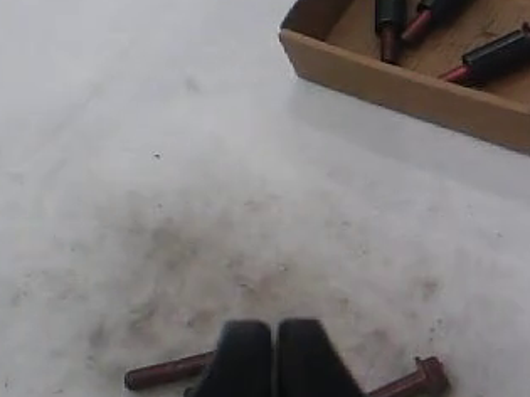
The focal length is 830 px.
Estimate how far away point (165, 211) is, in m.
0.466
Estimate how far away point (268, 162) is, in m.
0.467
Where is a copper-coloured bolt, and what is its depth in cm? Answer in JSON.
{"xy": [429, 382], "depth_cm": 36.3}
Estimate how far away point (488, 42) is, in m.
0.455
